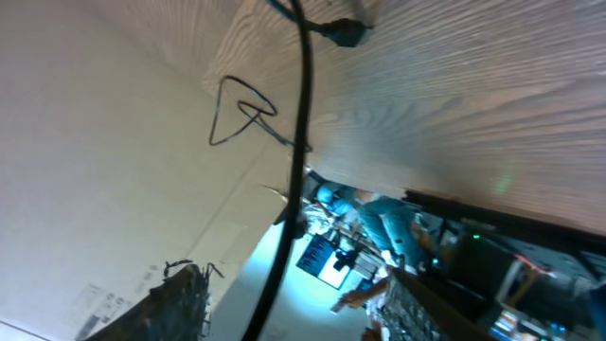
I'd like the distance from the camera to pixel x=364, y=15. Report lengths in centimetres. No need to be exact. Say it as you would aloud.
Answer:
twenty-one centimetres
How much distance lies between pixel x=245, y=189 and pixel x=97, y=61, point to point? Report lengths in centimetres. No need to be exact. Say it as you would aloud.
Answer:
forty-six centimetres
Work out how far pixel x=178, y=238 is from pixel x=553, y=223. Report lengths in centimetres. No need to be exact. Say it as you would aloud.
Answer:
seventy-five centimetres
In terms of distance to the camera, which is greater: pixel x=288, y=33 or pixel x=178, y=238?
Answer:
pixel x=178, y=238
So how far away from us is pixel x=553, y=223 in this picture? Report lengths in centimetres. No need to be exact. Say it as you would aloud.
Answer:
thirty-one centimetres
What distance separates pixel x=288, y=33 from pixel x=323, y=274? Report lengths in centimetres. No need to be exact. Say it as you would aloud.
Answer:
three hundred five centimetres
